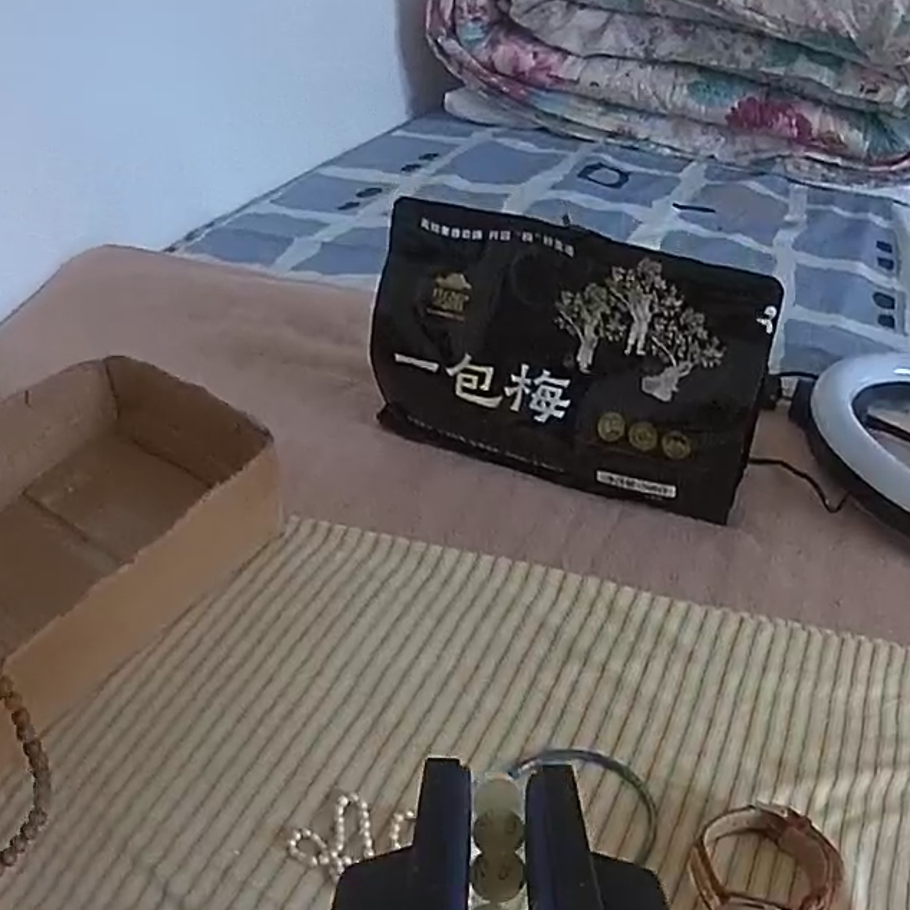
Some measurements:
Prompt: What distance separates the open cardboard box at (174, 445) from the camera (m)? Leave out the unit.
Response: 0.516

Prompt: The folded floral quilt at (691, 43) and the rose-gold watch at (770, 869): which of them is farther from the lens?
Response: folded floral quilt

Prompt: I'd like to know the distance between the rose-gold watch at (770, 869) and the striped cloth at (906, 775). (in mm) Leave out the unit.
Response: 86

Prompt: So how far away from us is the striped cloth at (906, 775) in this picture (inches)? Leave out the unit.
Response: 14.5

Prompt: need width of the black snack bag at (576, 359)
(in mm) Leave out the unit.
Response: 148

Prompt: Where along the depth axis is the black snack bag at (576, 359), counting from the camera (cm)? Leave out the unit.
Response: 49.6

